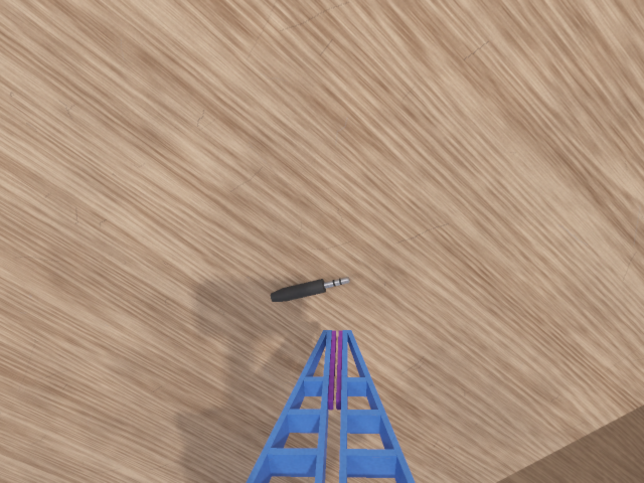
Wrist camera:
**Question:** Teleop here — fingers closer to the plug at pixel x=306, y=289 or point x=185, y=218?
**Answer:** The plug at pixel x=306, y=289

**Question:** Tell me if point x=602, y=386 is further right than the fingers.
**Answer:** Yes

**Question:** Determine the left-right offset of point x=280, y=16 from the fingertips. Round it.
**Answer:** 1 in to the left

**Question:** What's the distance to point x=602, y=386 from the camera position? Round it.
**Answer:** ~10 in

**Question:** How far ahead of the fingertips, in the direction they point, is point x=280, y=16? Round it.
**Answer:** ~3 in

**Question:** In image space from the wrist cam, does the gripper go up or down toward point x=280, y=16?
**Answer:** Up

